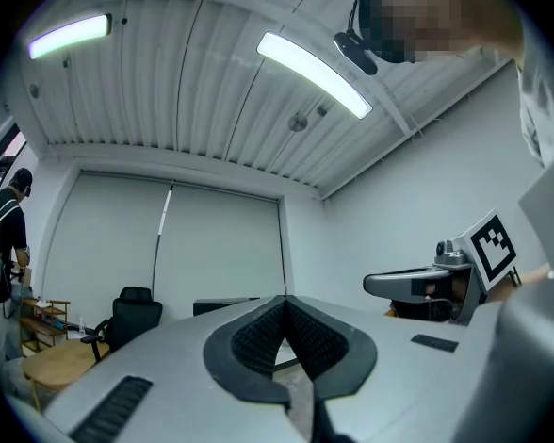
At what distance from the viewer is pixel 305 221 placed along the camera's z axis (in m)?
2.435

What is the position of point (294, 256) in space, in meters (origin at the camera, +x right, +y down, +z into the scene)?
(0.256, 0.523, 2.041)

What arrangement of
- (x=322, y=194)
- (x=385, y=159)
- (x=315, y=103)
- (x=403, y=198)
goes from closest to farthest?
(x=315, y=103)
(x=403, y=198)
(x=385, y=159)
(x=322, y=194)

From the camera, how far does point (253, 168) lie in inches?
89.61

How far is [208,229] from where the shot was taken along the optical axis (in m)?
1.846

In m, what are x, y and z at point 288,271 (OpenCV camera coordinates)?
(0.171, 0.744, 2.010)

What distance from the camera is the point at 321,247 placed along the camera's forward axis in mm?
2367

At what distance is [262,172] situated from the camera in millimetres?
2342

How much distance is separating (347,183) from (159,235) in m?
3.153

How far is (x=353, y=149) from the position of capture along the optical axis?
1962 millimetres

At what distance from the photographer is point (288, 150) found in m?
2.000

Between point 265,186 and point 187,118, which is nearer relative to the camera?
point 187,118

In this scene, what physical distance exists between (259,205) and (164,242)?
151.5 cm

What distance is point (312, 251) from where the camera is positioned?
2242mm

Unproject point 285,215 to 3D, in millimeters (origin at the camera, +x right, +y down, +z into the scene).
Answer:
(146, -101, 2305)

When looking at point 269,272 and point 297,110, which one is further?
point 269,272

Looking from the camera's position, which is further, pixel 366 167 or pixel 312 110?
pixel 366 167

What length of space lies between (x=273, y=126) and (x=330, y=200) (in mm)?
1855

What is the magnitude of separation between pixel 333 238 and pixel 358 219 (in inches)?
24.38

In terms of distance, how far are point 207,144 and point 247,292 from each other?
2104 mm

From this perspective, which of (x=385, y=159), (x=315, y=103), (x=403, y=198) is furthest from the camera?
(x=385, y=159)

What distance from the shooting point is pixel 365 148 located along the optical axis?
75.72 inches

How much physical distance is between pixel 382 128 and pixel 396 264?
6.453 ft
